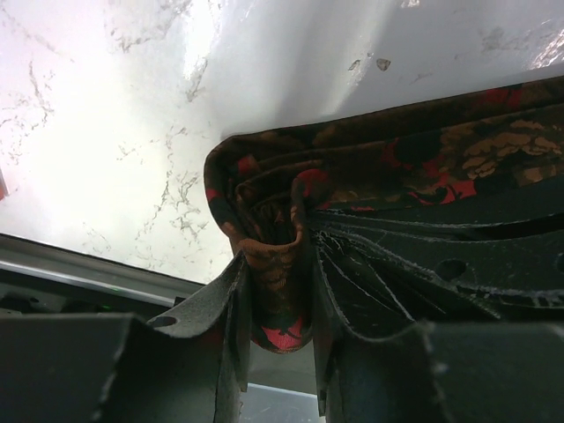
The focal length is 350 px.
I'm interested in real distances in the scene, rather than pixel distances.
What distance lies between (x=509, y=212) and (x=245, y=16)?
11.5 centimetres

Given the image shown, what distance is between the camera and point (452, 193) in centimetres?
16.5

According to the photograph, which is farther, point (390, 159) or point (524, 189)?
point (390, 159)

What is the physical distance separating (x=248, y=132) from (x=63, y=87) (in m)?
0.084

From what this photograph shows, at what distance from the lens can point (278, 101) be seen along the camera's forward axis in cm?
15.4

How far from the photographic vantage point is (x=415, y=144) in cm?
15.5

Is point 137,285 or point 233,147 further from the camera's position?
point 137,285

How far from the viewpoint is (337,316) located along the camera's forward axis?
0.077 m

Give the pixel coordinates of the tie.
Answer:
[352,167]

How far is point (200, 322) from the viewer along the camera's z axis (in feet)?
0.242

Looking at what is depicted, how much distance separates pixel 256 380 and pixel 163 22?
332mm

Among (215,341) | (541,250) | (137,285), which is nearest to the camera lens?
(215,341)

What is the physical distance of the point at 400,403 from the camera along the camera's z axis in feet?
0.140

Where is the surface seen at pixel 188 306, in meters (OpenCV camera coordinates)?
(-0.025, 0.023, 0.086)

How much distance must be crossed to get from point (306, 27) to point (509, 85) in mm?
89

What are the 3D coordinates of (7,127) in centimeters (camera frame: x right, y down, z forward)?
(-13.7, -4.2, 16.8)

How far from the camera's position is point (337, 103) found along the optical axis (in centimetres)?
15.3

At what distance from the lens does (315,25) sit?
0.433ft
